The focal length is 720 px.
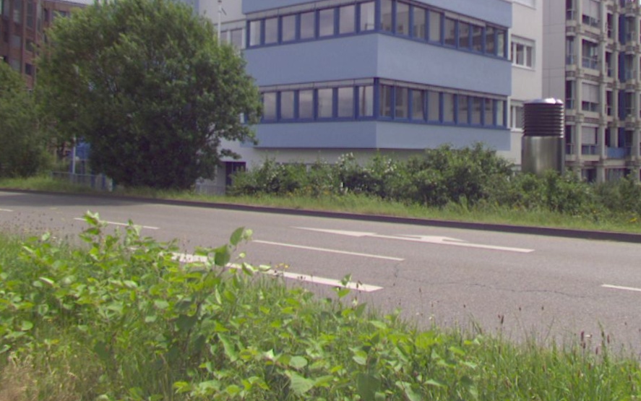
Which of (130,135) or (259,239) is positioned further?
(130,135)

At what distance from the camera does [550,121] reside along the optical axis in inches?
898

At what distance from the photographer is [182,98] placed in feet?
66.0

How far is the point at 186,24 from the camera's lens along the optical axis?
20549 millimetres

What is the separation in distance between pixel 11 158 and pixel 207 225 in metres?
17.8

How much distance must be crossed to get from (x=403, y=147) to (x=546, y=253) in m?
22.1

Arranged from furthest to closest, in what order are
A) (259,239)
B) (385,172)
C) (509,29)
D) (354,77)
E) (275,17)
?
(509,29), (275,17), (354,77), (385,172), (259,239)

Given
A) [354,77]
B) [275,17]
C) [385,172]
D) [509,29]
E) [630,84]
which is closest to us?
[385,172]

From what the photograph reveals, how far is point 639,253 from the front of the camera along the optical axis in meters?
9.68

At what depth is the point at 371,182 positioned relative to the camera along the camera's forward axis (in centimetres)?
2358

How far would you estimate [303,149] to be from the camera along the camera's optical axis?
34.5 metres

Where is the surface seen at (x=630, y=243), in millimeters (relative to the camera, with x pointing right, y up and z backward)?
(4641, -624, -10627)

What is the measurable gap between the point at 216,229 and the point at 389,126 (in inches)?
723

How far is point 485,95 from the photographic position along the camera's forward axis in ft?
120

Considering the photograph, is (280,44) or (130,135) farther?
(280,44)

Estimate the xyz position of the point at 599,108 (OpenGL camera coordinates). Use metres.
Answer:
(23.89, 7.60, -59.96)

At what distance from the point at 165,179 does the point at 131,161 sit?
1.09 m

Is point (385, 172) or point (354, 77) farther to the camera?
point (354, 77)

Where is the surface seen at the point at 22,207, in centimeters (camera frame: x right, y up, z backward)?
(-787, -12, -1971)

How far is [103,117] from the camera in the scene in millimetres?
21467

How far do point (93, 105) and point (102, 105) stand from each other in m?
0.81

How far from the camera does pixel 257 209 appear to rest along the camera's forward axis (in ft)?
54.9

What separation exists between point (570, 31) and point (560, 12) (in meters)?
1.64
